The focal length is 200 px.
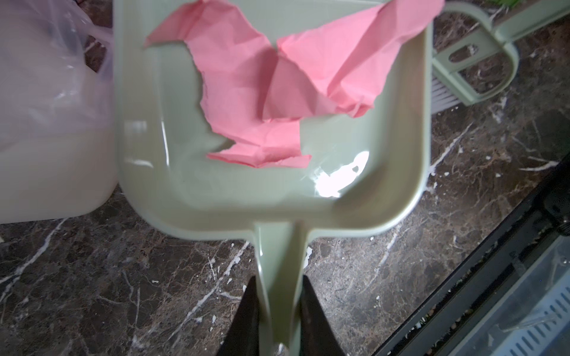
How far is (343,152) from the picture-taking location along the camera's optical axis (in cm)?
9.5

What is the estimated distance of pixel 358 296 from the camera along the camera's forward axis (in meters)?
0.272

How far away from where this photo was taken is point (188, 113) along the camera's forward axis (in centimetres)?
9.1

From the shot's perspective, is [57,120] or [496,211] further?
[496,211]

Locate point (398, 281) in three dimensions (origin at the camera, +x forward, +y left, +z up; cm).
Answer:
(27.4, -16.4, -14.0)

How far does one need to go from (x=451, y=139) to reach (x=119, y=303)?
0.534 m

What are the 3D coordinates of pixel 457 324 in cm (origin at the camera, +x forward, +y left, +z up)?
(26.8, -23.9, -19.1)

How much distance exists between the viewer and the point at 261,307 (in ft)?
0.239

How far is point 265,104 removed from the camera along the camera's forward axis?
0.091 metres

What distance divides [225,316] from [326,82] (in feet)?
0.996

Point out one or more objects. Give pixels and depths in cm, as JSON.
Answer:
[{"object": "pale green dustpan", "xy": [215, 190], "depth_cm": 9.2}]

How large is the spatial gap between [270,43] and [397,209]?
0.276ft

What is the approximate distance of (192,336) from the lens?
270 millimetres

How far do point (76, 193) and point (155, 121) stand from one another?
0.254m

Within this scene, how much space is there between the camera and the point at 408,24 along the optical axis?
3.33 inches

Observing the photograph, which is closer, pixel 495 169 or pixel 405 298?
pixel 405 298

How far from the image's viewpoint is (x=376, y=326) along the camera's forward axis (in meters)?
0.266

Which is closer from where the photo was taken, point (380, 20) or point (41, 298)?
point (380, 20)
